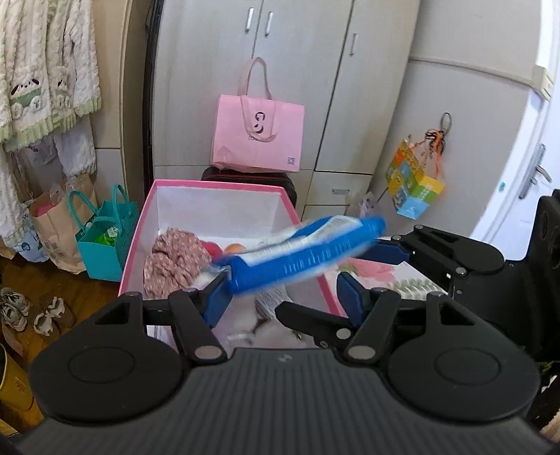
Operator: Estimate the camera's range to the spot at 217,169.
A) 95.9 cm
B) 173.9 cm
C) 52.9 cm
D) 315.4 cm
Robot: A) 95.9 cm
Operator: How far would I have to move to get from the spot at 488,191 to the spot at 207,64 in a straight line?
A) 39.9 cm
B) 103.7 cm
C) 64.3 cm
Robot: B) 103.7 cm
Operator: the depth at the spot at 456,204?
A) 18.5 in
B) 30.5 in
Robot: B) 30.5 in
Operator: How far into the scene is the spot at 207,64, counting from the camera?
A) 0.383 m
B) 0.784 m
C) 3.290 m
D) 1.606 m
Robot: B) 0.784 m
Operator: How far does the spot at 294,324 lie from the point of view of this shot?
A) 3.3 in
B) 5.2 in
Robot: B) 5.2 in
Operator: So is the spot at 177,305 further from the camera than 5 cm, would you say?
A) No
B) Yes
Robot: B) Yes
